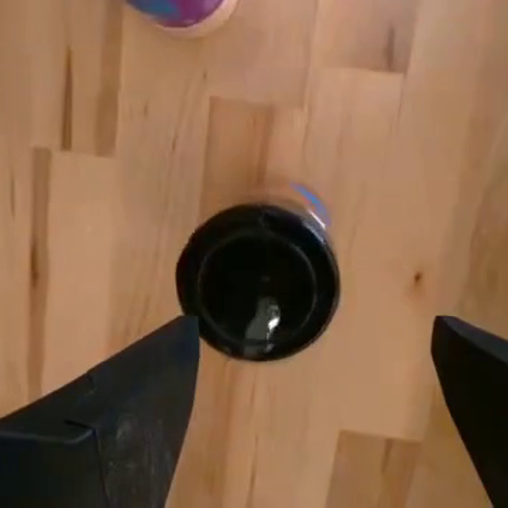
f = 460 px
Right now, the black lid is 0.02 m from the gripper tips.
